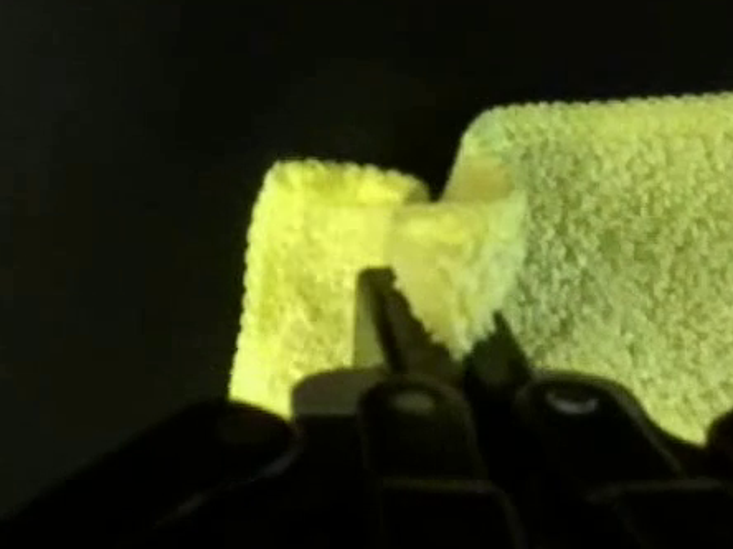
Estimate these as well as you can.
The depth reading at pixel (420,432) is 12.5cm.
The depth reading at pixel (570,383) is 13.5cm.
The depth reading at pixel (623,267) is 19.0cm.
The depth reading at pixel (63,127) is 17.4cm.
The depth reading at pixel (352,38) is 17.7cm.
